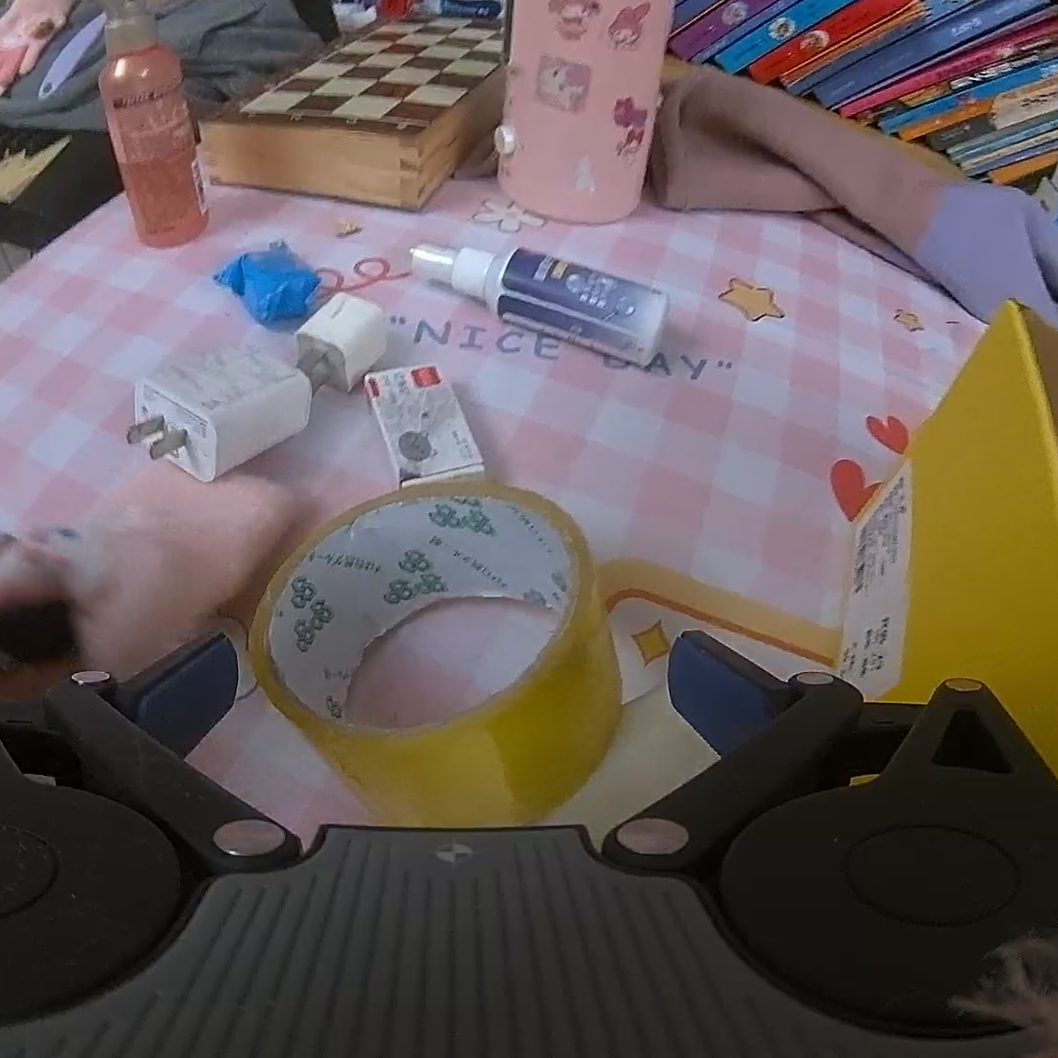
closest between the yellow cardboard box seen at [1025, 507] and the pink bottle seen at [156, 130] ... yellow cardboard box
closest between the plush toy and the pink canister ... plush toy
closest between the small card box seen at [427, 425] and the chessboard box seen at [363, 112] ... small card box
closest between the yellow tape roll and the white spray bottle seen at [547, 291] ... yellow tape roll
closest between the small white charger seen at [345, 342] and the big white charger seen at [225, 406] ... big white charger
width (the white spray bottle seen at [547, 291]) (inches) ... 1.3
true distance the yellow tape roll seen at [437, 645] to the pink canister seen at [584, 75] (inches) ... 10.9
